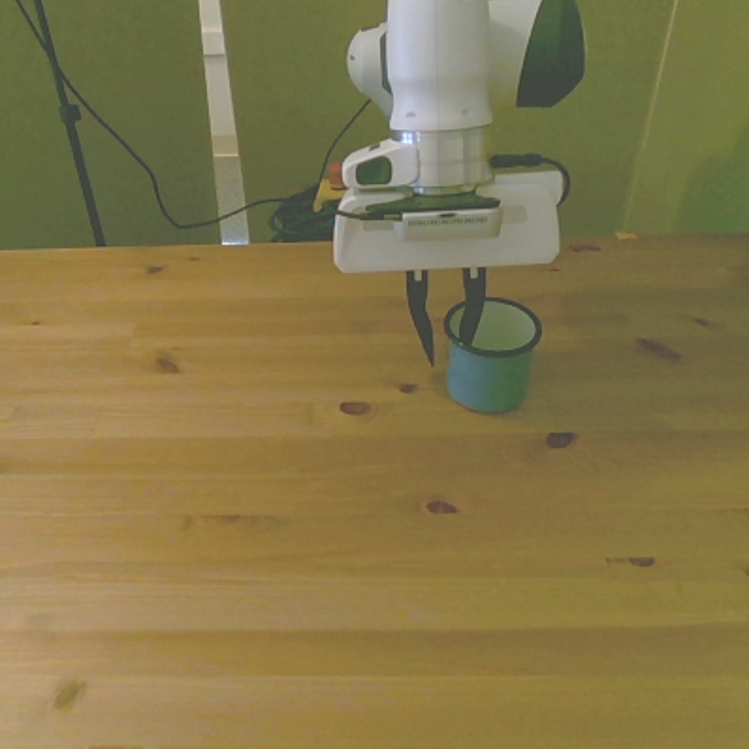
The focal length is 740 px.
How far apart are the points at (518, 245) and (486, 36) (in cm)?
17.8
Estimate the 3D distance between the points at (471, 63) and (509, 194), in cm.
11.8
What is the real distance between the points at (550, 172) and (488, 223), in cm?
6.8
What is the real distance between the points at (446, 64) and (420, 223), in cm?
13.8
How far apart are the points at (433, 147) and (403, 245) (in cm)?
9.6
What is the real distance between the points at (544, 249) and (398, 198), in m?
0.137
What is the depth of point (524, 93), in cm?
66.5
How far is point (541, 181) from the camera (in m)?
0.636
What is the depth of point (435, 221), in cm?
65.3
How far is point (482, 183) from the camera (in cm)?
63.8
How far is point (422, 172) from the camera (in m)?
0.614
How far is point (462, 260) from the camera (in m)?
0.661
